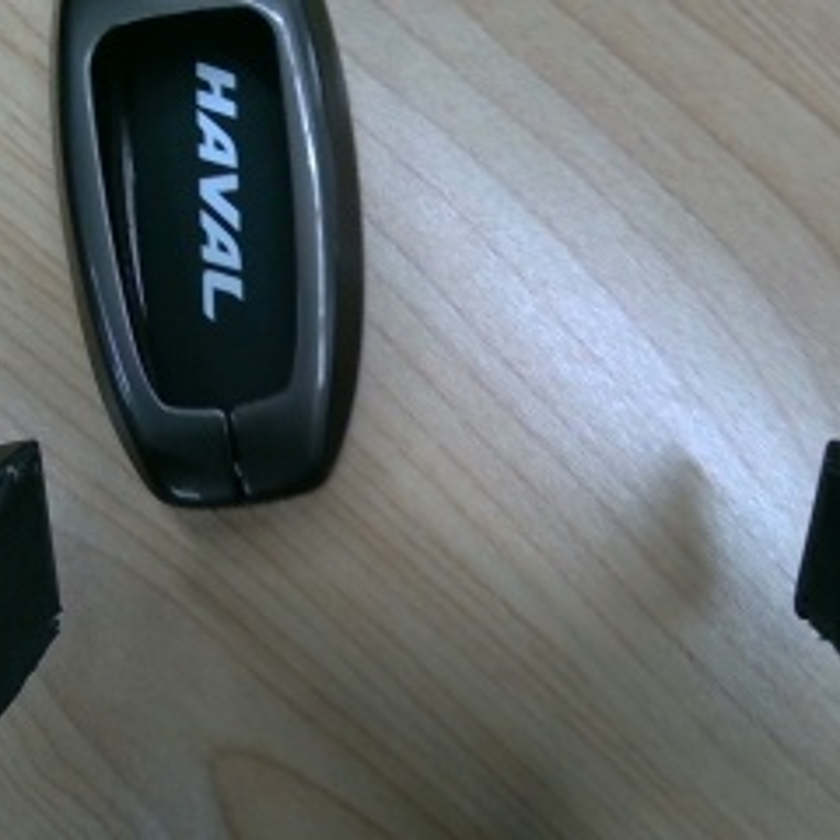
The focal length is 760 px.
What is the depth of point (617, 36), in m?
0.118
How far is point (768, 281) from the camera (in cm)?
11.4
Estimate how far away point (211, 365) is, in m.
0.104
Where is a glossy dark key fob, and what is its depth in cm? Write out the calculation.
Pixel: (204, 124)
Edges: (72, 256), (359, 242)
Apparent size = √((359 − 72)² + (256 − 242)²) = 287 px
Actual size ≈ 3.9 cm
Depth = focal length × actual size ÷ apparent size = 760 × 3.9 ÷ 287 = 10.3 cm
